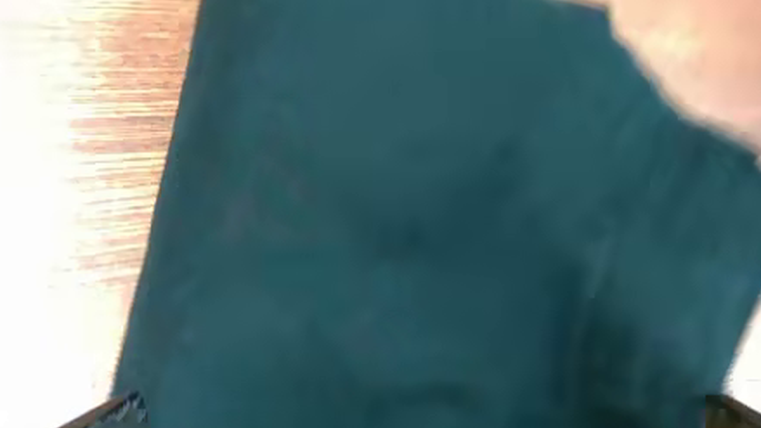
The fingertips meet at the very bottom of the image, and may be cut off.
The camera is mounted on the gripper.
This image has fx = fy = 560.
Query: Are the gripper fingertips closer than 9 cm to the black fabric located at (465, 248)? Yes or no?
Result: No.
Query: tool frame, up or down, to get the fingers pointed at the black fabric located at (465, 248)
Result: Down.
